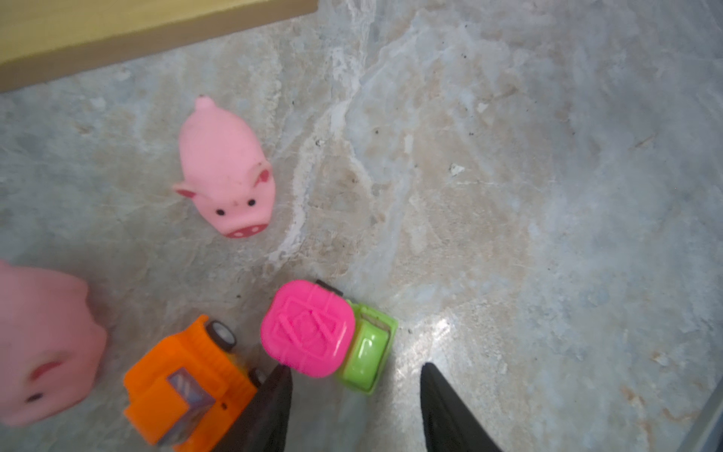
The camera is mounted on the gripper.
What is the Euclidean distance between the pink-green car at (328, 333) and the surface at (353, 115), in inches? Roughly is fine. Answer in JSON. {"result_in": 4}
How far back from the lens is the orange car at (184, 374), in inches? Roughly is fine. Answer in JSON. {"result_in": 3}
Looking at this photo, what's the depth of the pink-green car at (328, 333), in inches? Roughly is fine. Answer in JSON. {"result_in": 3}
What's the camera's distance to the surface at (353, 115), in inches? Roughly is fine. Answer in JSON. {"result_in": 5}
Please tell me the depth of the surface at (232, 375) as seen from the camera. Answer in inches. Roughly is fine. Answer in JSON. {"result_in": 3}
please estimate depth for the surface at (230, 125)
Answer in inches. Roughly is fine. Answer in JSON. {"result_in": 4}
